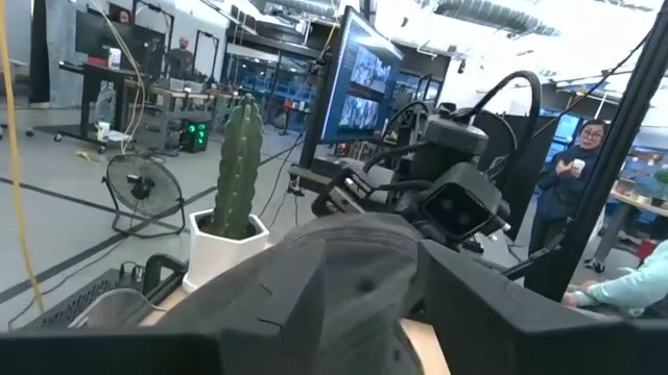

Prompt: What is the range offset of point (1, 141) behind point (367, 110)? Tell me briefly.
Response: Around 74.4 inches, I think.

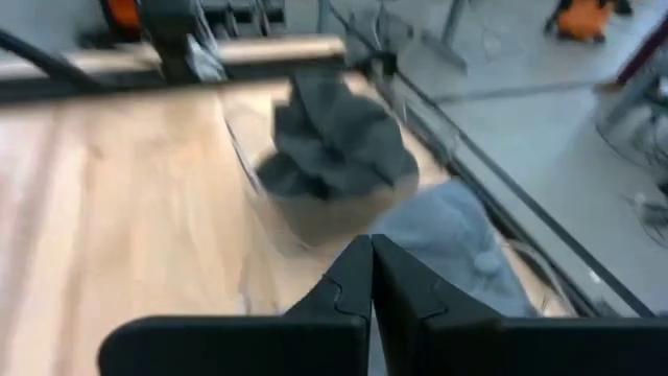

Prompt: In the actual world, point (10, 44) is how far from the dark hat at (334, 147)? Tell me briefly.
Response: Around 19.9 inches, point to point.

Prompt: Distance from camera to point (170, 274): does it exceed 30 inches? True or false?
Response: false

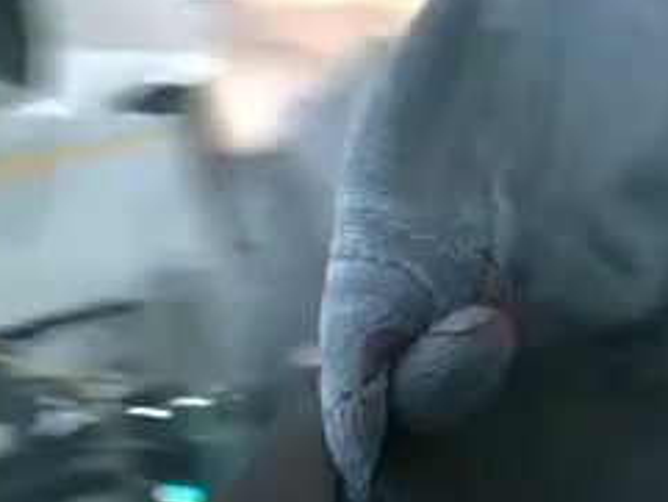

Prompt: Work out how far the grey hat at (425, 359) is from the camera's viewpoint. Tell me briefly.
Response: Approximately 3.7 inches.

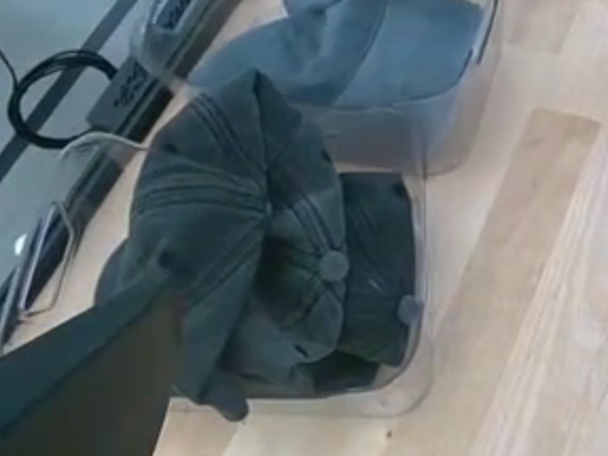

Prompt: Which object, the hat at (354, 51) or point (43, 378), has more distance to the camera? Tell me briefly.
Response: That's the hat at (354, 51).

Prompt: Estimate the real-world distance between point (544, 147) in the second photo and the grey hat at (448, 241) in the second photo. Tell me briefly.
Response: 87.8 inches

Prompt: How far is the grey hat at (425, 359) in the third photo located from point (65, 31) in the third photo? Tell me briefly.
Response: About 21.8 inches apart.

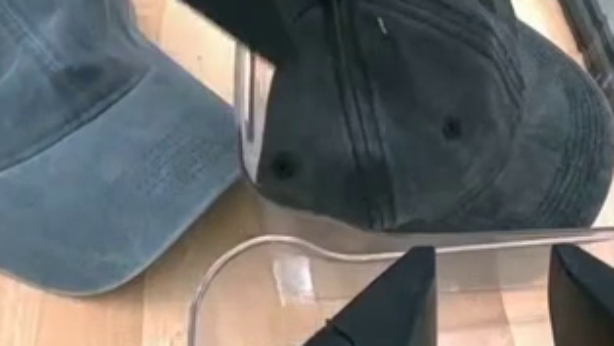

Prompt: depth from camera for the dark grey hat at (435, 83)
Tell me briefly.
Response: Around 9.1 inches.

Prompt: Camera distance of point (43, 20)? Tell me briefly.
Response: Approximately 13.0 inches.

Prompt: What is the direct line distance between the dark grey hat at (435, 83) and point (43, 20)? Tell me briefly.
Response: Roughly 8.0 inches in a straight line.

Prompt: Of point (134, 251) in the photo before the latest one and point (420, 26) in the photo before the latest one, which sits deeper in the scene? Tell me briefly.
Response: That would be point (420, 26) in the photo before the latest one.

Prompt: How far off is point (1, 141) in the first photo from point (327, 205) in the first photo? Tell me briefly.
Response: It comes to 175.1 inches.

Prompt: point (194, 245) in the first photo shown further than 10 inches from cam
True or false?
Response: true

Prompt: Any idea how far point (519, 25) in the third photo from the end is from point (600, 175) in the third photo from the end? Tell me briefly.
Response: About 0.8 inches, straight-line.

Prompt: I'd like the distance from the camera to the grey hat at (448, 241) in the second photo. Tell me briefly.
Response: Its depth is about 9.2 inches.

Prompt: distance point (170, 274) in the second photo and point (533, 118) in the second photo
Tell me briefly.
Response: Estimated: 100.4 inches.

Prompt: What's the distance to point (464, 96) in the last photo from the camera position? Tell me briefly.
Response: I'd estimate 9.1 inches.

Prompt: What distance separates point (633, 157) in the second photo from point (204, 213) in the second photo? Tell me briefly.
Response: 103.9 inches or so.

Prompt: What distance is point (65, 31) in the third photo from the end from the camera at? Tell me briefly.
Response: The camera is 23.2 inches from point (65, 31) in the third photo from the end.

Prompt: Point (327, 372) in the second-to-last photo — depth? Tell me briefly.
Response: Point (327, 372) in the second-to-last photo sits about 15.4 inches away.

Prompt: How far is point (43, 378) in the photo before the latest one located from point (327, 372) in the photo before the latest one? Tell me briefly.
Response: I'd say 12.8 inches.

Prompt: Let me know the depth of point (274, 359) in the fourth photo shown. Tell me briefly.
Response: It's roughly 14.2 inches from the lens.

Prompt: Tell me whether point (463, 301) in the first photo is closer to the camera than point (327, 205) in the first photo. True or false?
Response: true

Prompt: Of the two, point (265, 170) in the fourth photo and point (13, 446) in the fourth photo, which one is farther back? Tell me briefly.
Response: My answer is point (265, 170) in the fourth photo.

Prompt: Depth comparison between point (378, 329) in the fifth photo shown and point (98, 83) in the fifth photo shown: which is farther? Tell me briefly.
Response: Point (98, 83) in the fifth photo shown lies farther out.

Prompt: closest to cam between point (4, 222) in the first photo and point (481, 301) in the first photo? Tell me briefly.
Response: Going with point (481, 301) in the first photo.

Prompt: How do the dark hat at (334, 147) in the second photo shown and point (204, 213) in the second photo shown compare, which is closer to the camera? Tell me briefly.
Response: The dark hat at (334, 147) in the second photo shown is closer.

